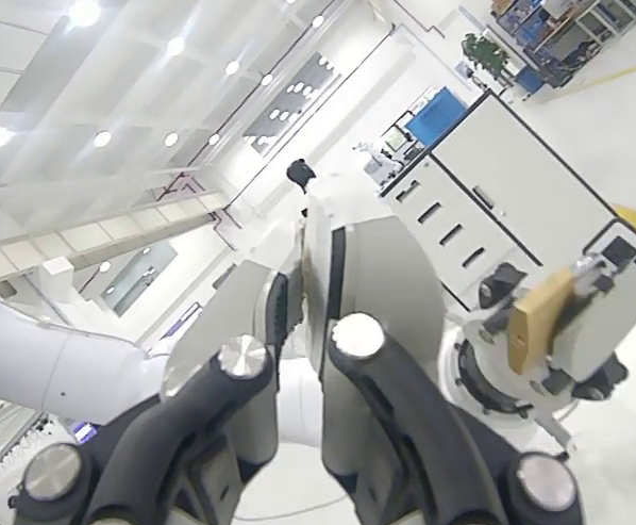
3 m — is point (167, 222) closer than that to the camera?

nope

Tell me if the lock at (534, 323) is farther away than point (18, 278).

nope

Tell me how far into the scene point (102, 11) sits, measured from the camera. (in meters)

4.154 m

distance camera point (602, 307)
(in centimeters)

23.7 cm

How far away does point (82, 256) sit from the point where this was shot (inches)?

233.9 in

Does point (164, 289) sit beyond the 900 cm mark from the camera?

nope

